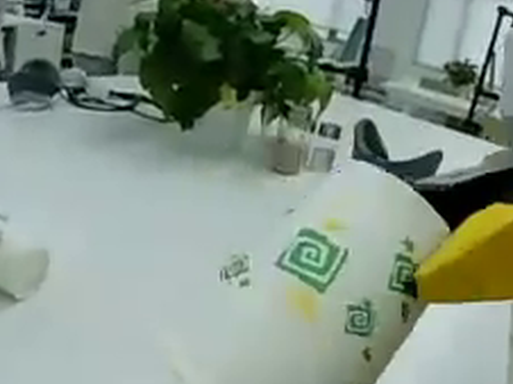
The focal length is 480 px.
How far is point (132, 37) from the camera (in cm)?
77.1
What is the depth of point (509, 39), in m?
0.22
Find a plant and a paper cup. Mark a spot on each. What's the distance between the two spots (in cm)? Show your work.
Plant: at (209, 48), depth ≈ 74.3 cm
Paper cup: at (305, 314), depth ≈ 11.5 cm
Difference across the image ≈ 25.8 cm
Depth difference = 74.3 - 11.5 = 62.8 cm
Distance = sqrt(difference across the image^2 + depth difference^2) = sqrt(25.8^2 + 62.8^2) = 67.9 cm
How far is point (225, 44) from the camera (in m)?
0.78
